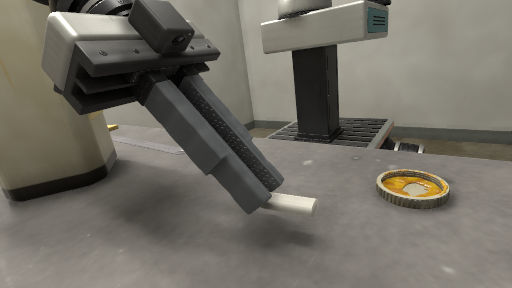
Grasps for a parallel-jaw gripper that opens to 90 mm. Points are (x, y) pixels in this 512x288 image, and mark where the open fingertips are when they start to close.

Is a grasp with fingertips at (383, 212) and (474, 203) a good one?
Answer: No

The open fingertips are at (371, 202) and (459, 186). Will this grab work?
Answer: Yes

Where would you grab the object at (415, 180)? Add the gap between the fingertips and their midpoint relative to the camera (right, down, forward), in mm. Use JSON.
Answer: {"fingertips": [[365, 184], [464, 197]], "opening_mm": 81, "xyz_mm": [148, 44, 248]}

